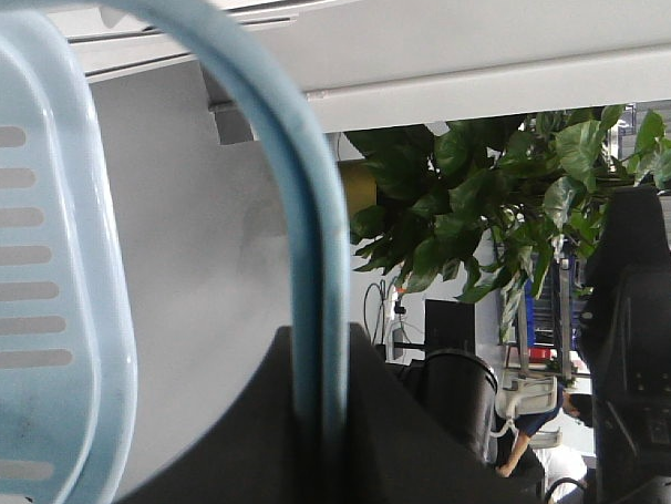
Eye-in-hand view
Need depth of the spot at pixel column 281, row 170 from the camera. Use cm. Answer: 8.2 centimeters
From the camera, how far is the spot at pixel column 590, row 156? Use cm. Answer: 155.7 centimeters
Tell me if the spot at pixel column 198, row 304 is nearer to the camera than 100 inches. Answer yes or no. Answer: Yes
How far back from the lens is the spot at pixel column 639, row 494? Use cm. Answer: 37.1 centimeters
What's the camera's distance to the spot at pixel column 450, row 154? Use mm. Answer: 1689 millimeters
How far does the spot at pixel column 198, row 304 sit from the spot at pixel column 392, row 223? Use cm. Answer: 77.7 centimeters
